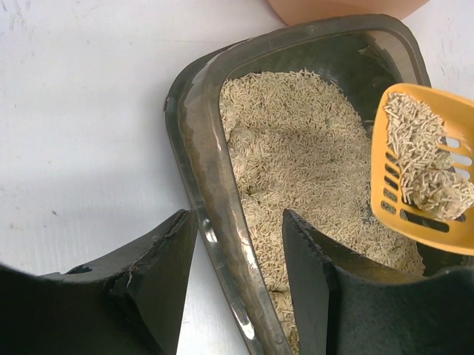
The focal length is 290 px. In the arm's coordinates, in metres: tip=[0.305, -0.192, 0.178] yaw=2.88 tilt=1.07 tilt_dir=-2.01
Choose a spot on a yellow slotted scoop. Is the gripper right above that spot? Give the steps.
Yellow slotted scoop: pixel (449, 236)
Going straight down, the gripper lands at: (203, 219)
Error right in the image ≈ 0.147 m
Error up in the image ≈ -0.011 m
Image right, in the arm's axes = (cos(yaw), sin(yaw)) = (cos(2.88), sin(2.88)) = (-0.966, 0.259)
Image up, in the arm's axes = (-sin(yaw), cos(yaw)) = (-0.259, -0.966)
Move = error right * image right + error up * image up = 0.147 * (-0.966, 0.259) + (-0.011) * (-0.259, -0.966) = (-0.139, 0.049) m
Goal = tip + move = (0.305, -0.192) + (-0.139, 0.049) = (0.166, -0.143) m
Length of the move = sqrt((-0.139)^2 + 0.049^2) = 0.147 m
Lined up (within 0.02 m)? 0.147 >= 0.02, so no
